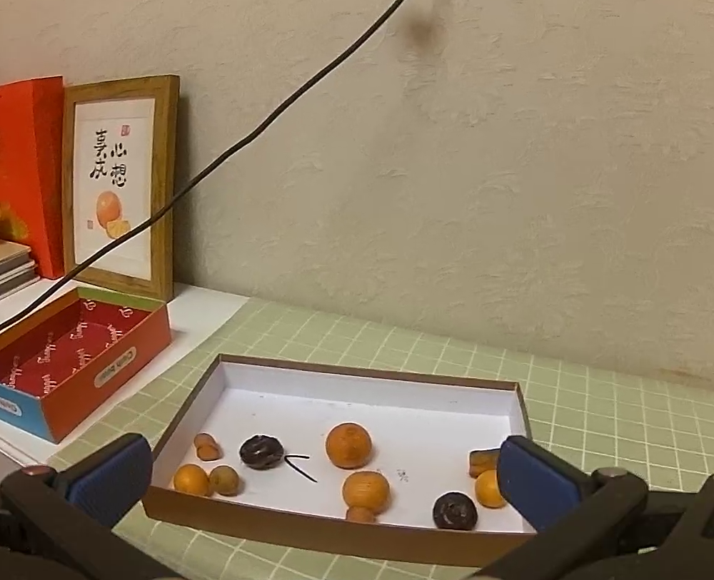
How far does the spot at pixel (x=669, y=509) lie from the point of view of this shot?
That's 0.080m.

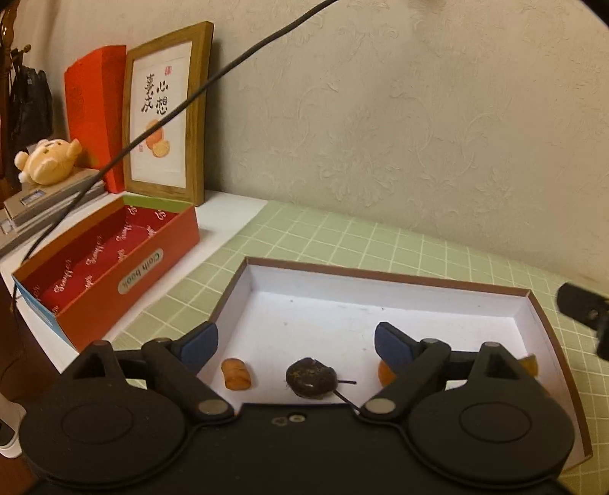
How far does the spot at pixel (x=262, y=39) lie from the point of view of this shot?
That's 0.368m.

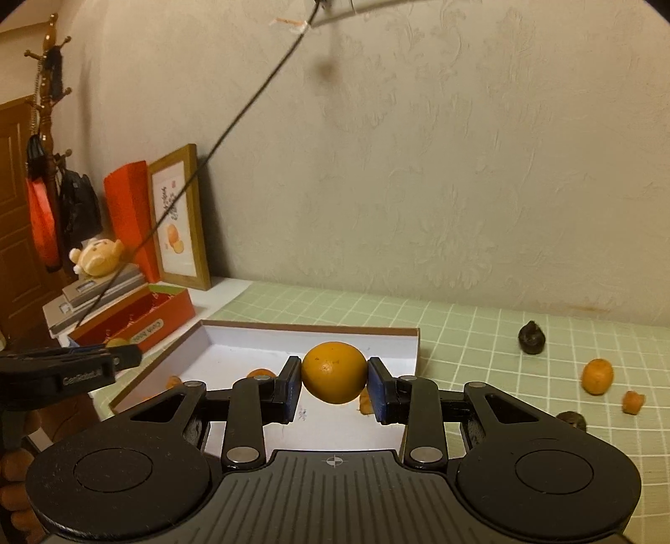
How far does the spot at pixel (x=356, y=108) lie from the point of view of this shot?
That's 0.435m.

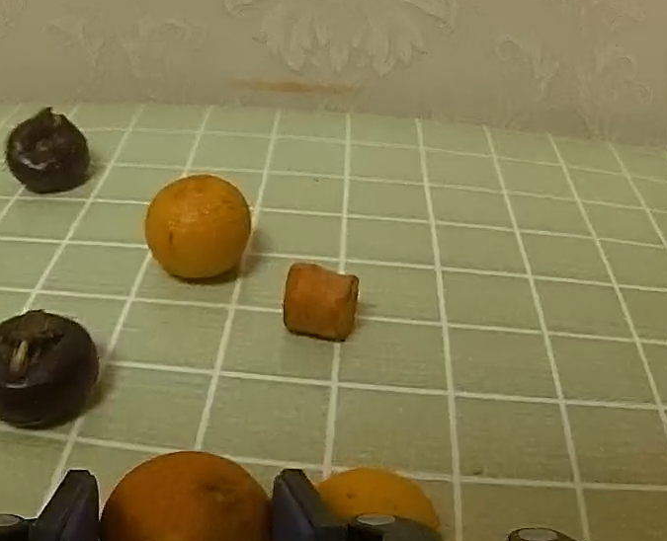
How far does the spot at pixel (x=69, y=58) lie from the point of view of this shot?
That's 0.414m.

